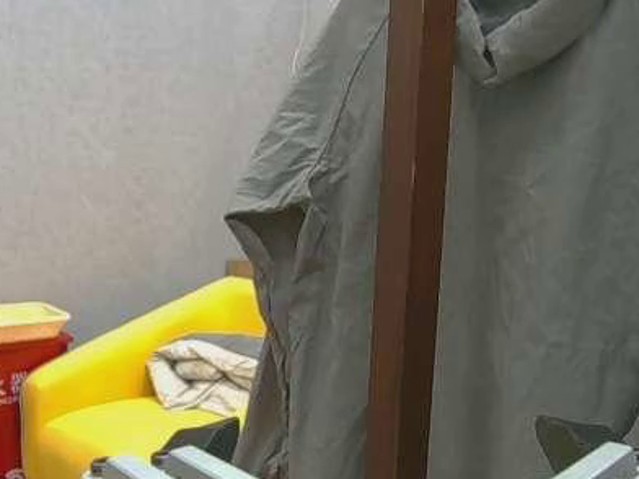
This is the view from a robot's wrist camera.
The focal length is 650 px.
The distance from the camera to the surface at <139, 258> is 88.1 in.
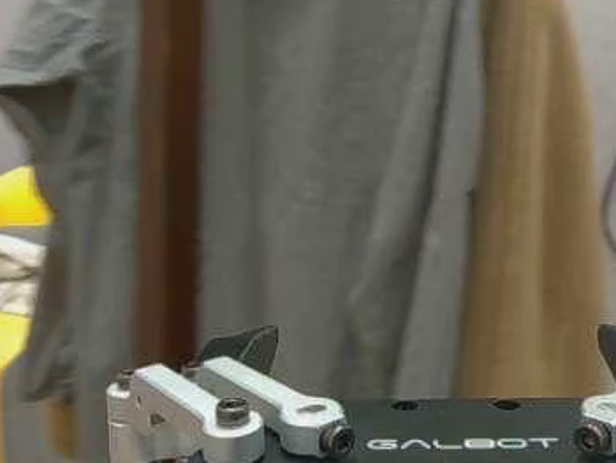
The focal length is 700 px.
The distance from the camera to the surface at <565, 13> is 20.1 in.
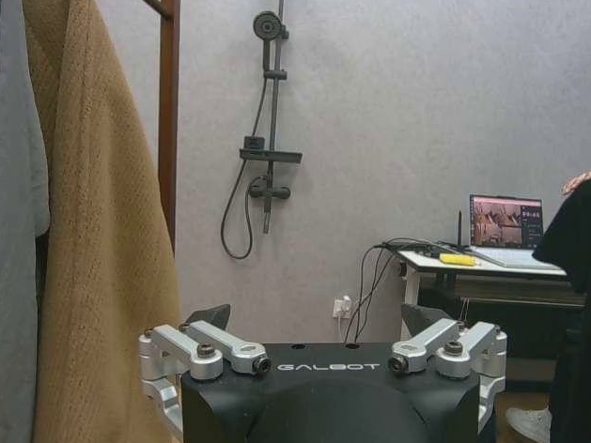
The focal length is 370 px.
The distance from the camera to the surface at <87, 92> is 13.9 in.
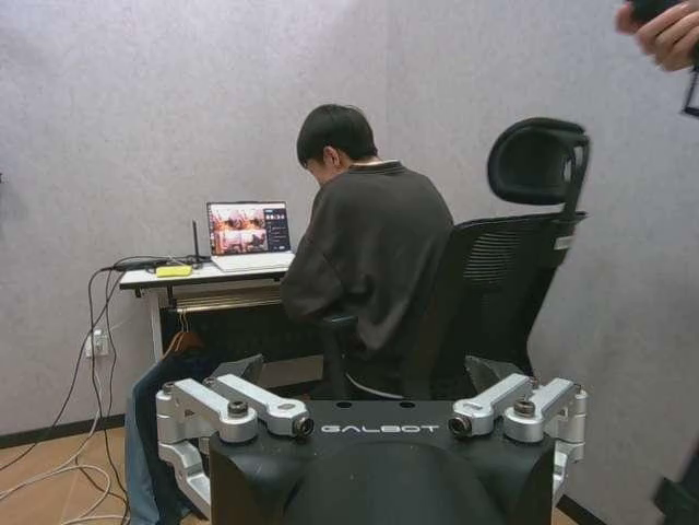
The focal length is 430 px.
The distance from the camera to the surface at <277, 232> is 74.4 in.
